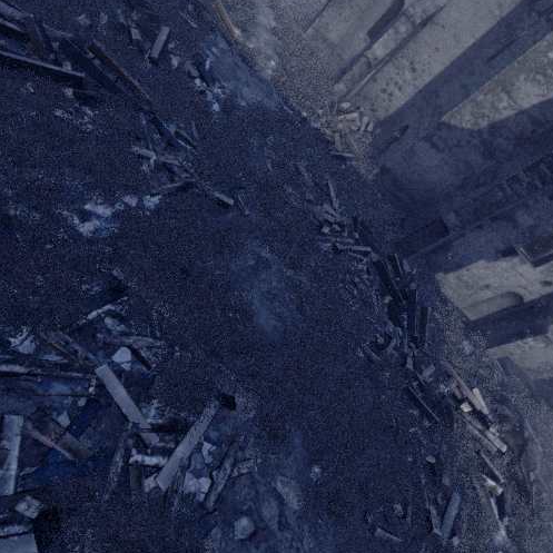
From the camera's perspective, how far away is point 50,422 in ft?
13.7

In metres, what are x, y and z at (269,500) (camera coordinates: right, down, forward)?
(-0.13, 3.57, 5.75)

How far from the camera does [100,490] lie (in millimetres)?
4264

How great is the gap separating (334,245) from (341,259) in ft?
1.67

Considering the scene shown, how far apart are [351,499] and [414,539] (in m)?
2.21

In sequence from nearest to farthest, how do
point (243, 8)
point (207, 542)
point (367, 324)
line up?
point (207, 542) → point (367, 324) → point (243, 8)

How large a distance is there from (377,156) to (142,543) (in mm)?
15671

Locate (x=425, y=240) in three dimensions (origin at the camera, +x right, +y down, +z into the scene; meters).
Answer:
(4.59, -1.11, 11.48)

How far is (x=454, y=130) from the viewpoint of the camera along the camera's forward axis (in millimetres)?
12431

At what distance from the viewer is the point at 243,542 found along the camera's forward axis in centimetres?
524

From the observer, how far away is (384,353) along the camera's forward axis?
367 inches

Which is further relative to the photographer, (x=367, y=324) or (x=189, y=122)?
(x=367, y=324)

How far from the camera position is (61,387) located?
4446 mm

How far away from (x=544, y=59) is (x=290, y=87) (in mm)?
7651

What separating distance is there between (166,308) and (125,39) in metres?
6.35

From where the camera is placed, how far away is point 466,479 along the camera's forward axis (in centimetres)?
901

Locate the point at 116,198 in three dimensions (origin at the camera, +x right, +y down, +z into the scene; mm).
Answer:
(-2998, -1453, 6395)

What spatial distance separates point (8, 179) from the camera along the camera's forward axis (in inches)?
202

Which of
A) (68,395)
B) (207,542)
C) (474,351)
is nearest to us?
(68,395)

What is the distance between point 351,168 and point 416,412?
8.45 m

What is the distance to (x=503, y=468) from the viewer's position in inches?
412

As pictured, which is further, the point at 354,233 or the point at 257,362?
the point at 354,233

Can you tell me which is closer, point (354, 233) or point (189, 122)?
point (189, 122)
